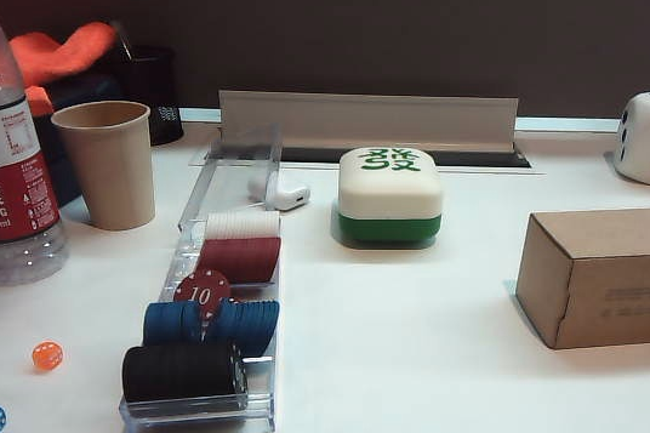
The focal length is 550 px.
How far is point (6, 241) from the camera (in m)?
0.386
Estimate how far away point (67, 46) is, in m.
0.595
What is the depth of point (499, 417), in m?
0.305
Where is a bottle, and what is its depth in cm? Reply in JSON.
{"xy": [5, 174], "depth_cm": 36.6}
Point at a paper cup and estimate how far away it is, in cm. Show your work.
Position in the image: (106, 164)
Endpoints: (100, 101), (105, 229)
Span in pixels = √((105 − 100)² + (229 − 101)²) = 128 px
True span ≈ 11.1 cm
Distance = focal length × true span ÷ span in pixels = 550 × 11.1 ÷ 128 = 47.7 cm
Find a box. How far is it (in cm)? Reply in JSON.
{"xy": [637, 277], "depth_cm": 33.7}
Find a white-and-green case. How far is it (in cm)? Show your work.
Position in the image: (389, 193)
Endpoints: (338, 196), (442, 199)
Span in pixels = √((442 − 338)² + (199 − 196)²) = 104 px
True span ≈ 8.4 cm
Distance = focal length × true span ÷ span in pixels = 550 × 8.4 ÷ 104 = 44.4 cm
